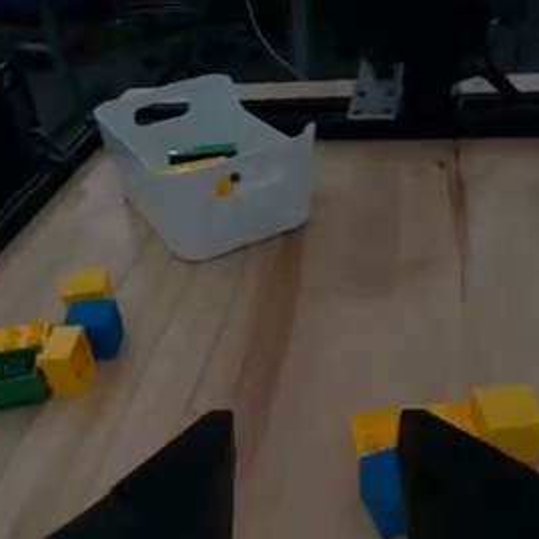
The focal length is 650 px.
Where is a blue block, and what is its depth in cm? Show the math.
Pixel: (93, 315)
Opposite edges: (94, 299), (94, 353)
Span in the image = 353 - 299 = 54 px
True span: about 3.6 cm
Depth = focal length * true span / span in the image = 650 * 3.6 / 54 = 43.3 cm
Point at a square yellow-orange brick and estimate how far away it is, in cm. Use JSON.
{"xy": [507, 413], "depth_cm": 32.3}
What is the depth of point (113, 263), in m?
0.54
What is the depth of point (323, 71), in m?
2.96
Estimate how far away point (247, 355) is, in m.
0.42
